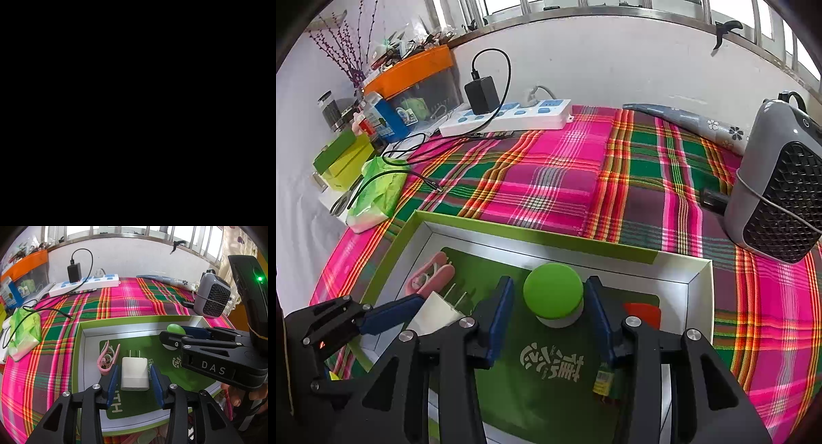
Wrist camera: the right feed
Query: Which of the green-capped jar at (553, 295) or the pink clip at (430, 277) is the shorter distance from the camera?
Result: the green-capped jar
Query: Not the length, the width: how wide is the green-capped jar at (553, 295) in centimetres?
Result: 3.3 centimeters
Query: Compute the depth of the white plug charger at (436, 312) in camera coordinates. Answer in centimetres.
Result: 12.2 centimeters
